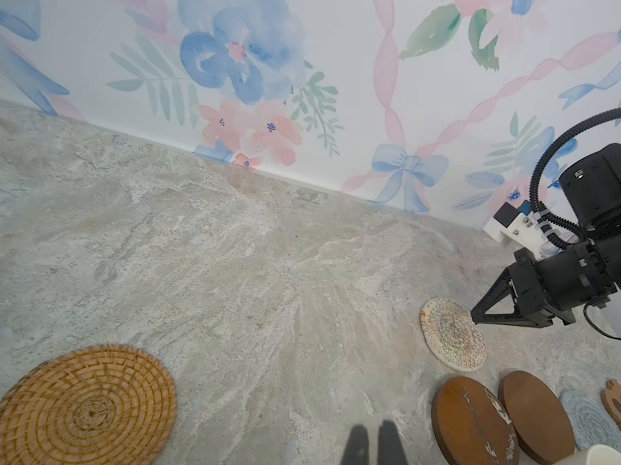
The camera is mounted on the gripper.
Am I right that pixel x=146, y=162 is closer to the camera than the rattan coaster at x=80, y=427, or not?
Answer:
No
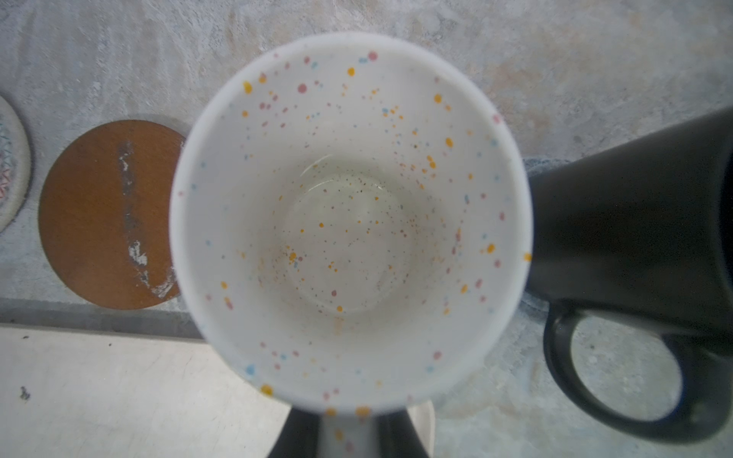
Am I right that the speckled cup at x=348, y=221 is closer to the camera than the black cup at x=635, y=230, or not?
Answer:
No
